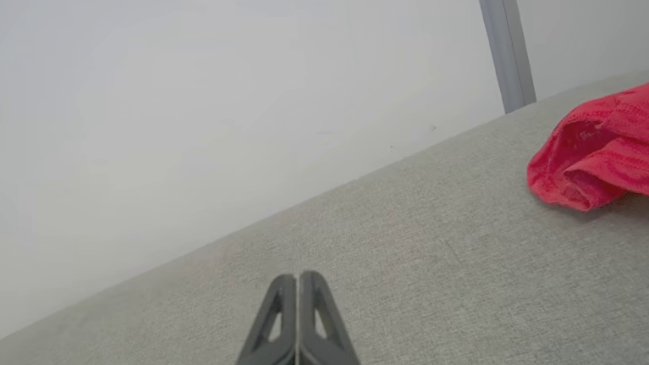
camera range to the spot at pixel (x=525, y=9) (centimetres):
60.9
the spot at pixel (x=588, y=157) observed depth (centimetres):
25.8
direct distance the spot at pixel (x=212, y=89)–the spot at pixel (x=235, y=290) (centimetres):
32.6
